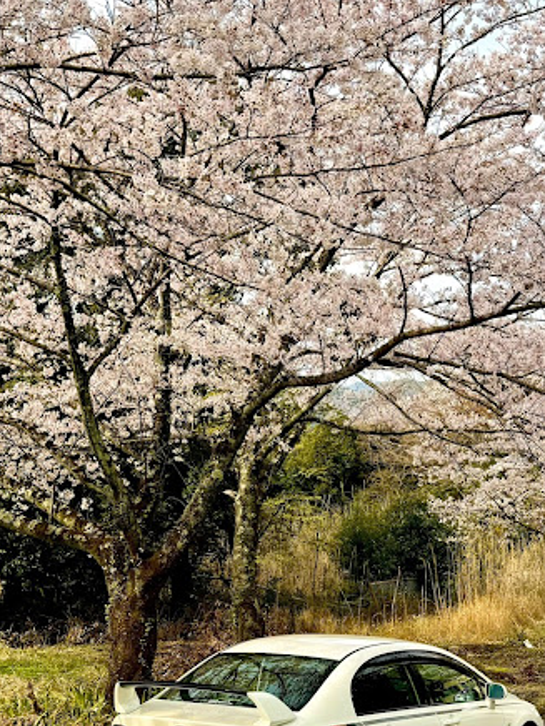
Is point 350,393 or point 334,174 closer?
point 334,174

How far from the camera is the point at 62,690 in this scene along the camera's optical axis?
10.6 meters

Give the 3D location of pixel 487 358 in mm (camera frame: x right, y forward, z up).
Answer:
(2563, 11686, 50)

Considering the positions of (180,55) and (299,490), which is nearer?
(180,55)

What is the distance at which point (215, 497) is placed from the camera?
950 centimetres

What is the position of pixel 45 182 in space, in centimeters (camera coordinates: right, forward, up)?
(-161, 712, 129)

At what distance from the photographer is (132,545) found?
30.3 ft

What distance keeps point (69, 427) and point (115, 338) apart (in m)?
3.35

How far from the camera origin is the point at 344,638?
6.61 m

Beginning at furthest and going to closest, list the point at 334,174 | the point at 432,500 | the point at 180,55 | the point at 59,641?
the point at 432,500 → the point at 59,641 → the point at 334,174 → the point at 180,55

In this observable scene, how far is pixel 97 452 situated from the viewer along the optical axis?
362 inches

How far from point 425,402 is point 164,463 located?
9514 millimetres

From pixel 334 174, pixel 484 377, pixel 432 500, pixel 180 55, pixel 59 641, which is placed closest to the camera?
pixel 180 55

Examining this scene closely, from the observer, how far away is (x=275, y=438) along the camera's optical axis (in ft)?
38.3

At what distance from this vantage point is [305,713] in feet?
17.6

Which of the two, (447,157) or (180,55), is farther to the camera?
(447,157)

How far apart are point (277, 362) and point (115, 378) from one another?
3.10 m

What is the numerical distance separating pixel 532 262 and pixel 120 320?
4686mm

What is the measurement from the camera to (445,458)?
16.5m

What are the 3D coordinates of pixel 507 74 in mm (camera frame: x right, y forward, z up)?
(2081, 8682, 2560)

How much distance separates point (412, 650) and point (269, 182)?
477 cm

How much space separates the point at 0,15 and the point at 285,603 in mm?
13052

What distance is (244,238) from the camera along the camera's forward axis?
10748 mm
